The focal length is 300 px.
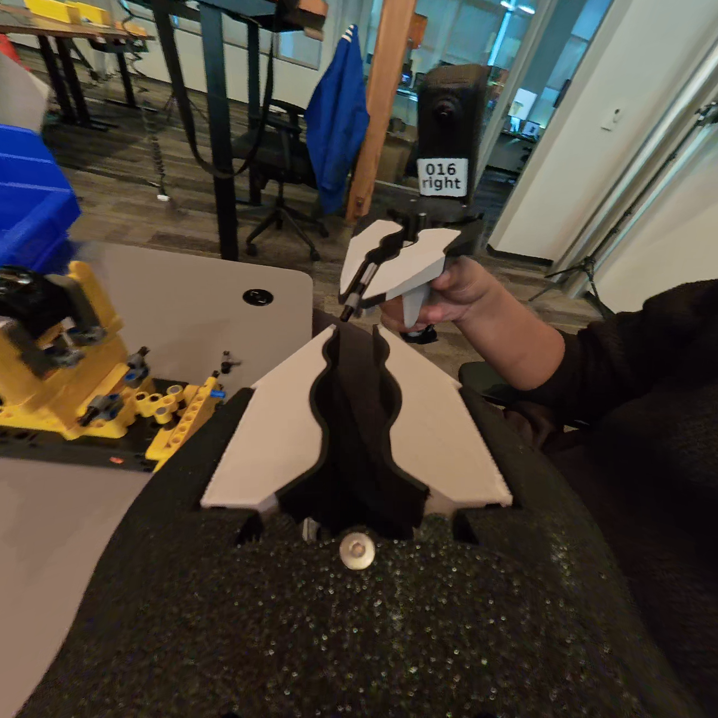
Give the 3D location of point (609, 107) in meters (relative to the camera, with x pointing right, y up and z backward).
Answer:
(1.690, 1.698, -2.030)

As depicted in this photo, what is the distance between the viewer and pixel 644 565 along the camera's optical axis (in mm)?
198

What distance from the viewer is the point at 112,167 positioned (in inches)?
92.07

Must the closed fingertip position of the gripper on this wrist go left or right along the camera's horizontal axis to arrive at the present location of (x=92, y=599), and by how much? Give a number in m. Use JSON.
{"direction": "left", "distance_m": 0.044}

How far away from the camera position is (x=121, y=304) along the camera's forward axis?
298mm

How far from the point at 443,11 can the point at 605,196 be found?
16.527 feet

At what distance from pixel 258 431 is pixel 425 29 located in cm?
724.5

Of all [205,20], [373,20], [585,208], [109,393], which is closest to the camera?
[109,393]

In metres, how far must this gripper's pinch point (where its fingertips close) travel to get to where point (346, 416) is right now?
0.151

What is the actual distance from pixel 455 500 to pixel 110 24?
525.4cm

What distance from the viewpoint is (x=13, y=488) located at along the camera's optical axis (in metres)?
0.175

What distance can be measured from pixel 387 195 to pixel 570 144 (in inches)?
69.47

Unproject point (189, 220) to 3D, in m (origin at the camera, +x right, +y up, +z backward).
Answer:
(-1.123, 0.918, -1.995)

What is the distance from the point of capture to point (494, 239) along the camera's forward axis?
8.888 ft

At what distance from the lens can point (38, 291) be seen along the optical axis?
135mm

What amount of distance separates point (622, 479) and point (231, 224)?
1.669 m

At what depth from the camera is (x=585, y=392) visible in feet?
1.198

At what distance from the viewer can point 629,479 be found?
0.773ft

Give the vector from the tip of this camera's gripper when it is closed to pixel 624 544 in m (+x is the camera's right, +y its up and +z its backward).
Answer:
(0.187, -0.145, -0.060)

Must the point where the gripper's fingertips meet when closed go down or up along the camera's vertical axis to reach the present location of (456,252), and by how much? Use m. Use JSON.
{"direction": "up", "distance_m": 0.053}

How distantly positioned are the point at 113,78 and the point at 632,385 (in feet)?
20.516

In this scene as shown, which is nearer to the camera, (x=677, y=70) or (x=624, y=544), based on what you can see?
(x=624, y=544)

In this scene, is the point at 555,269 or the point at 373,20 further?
the point at 373,20

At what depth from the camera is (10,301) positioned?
12.5 cm

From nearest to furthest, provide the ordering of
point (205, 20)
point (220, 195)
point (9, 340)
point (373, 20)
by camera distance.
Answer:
point (9, 340)
point (205, 20)
point (220, 195)
point (373, 20)

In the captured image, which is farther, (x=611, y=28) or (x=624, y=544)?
(x=611, y=28)

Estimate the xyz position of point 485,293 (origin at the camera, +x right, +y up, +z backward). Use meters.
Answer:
(0.124, 0.064, -0.294)
